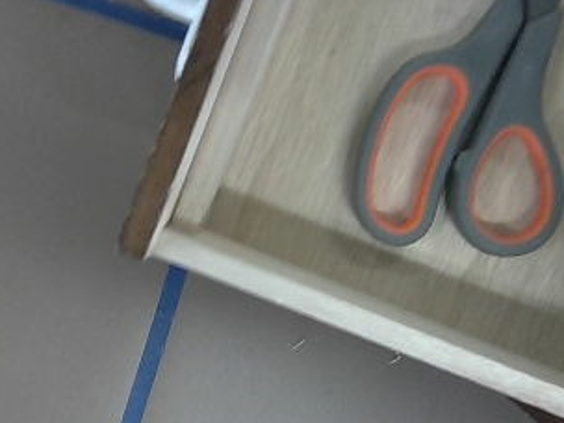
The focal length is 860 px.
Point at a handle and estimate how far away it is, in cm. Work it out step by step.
Position in the image: (507, 180)
Edges: (506, 62), (506, 255)
Span in pixels = 255 - 62 = 193 px
Real span ≈ 8.3 cm
Distance = focal length · real span / span in pixels = 860 · 8.3 / 193 = 37.0 cm
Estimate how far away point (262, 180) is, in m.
0.38
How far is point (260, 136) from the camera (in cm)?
38.1
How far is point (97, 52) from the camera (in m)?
0.44
